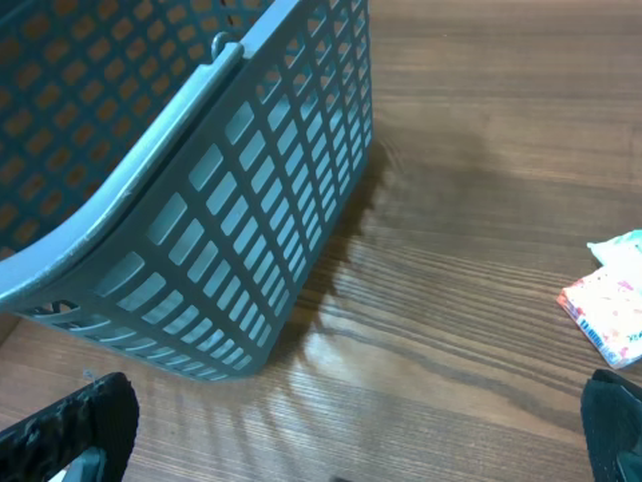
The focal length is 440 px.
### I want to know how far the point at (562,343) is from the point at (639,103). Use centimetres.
approximately 34.0 centimetres

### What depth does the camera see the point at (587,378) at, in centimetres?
approximately 34.6 centimetres

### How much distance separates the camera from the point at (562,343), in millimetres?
approximately 367 millimetres

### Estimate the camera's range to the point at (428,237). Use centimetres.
approximately 46.4 centimetres

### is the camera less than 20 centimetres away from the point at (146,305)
no

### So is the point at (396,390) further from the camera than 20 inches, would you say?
no

